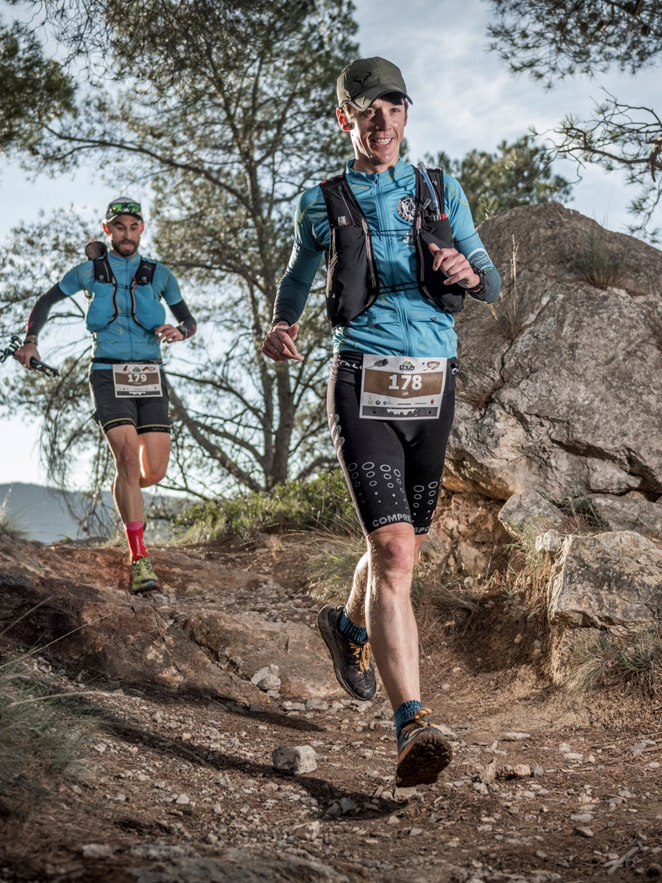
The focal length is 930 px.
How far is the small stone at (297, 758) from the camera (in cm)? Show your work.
Edge pixels: (272, 761), (316, 759)
Physical size ≈ 18.1 cm
Size in the image = √((316 − 272)² + (761 − 759)²) = 44 px
Depth = focal length × physical size / size in the image = 930 × 18.1 / 44 = 382.6 cm
